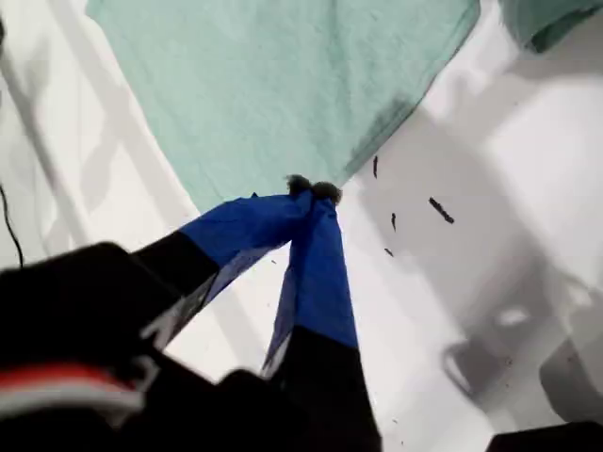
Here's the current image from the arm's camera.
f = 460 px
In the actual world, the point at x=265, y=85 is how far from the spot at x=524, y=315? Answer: 18.8 cm
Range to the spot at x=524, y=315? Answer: 21.7 cm
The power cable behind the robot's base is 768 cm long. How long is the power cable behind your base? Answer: 768 cm
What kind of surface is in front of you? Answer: It is a smooth white surface, like a tabletop.
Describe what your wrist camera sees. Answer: Your two gripper fingers, covered in blue and black, reach in from the bottom with their dark tips together. Beyond them a pale green cloth lies on a white surface, with more green fabric in the top right corner. There are a few dark marks on the white surface, along with some soft shadows.
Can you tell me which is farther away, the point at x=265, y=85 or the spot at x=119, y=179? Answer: the spot at x=119, y=179
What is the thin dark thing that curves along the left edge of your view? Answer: It looks like a thin black cable or cord.
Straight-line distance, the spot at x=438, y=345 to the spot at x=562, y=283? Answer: 7.1 cm
